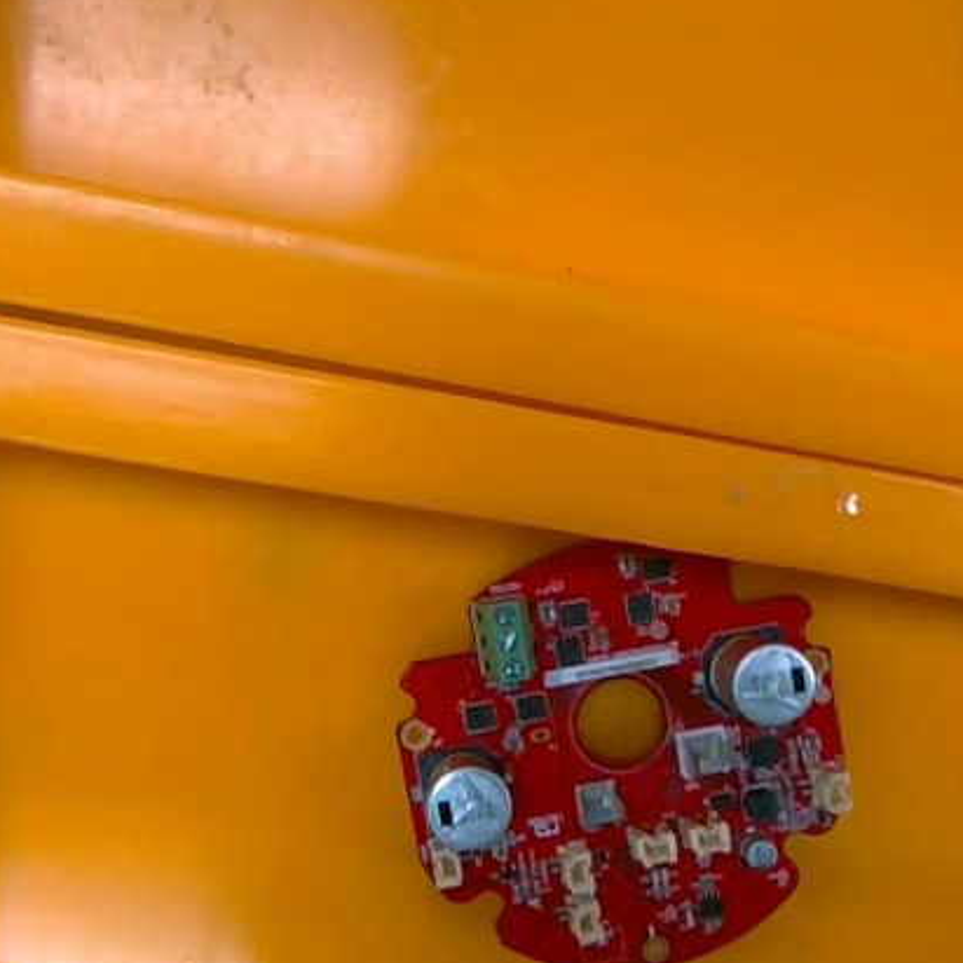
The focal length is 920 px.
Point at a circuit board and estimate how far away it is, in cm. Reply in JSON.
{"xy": [626, 757], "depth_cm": 19.6}
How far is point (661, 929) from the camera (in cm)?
19.6
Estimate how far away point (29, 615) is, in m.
0.186
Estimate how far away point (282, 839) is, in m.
0.202
